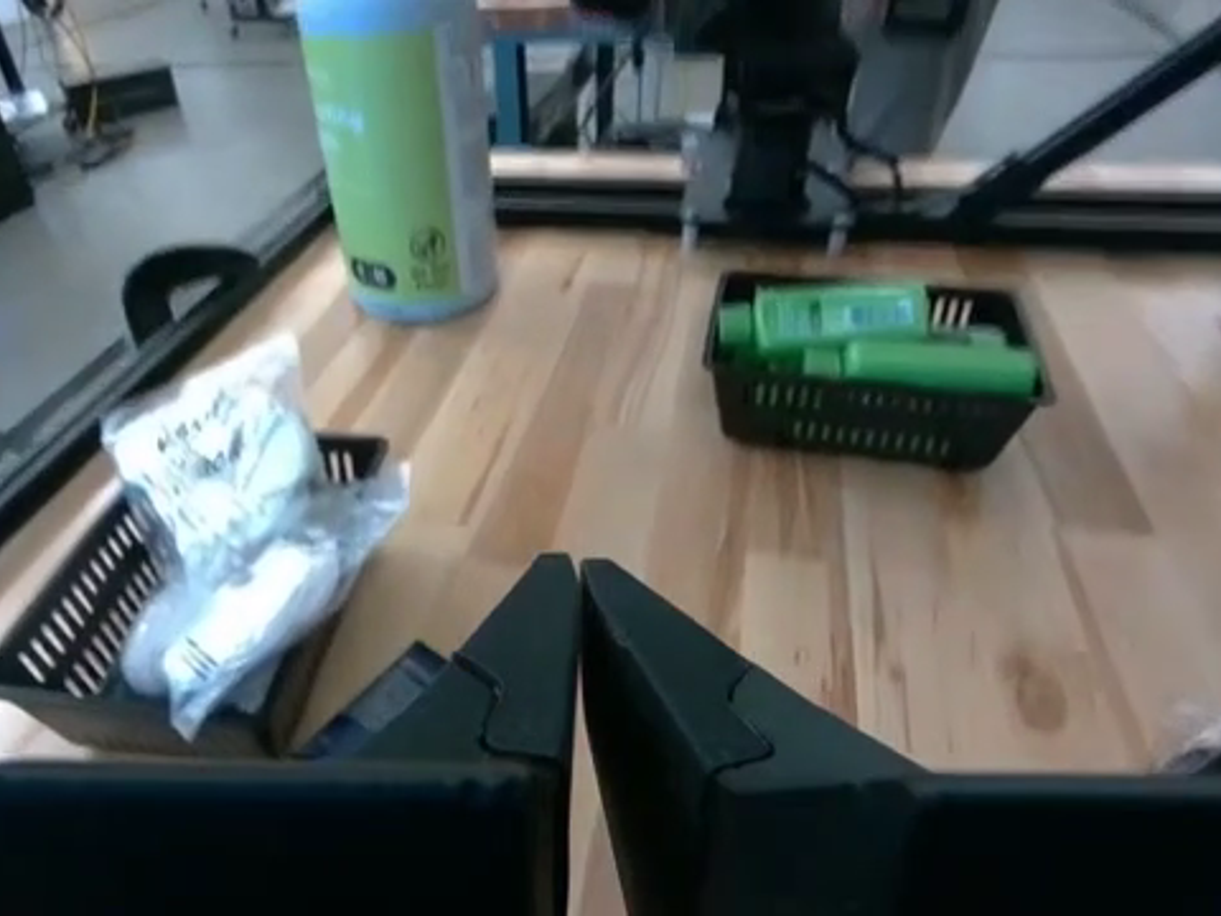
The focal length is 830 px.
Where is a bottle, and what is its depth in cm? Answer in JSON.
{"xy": [393, 49], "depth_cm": 47.0}
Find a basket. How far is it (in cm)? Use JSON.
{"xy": [47, 673], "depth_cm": 31.7}
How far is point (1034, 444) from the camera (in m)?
0.427
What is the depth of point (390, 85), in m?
0.482
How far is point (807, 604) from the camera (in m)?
0.356
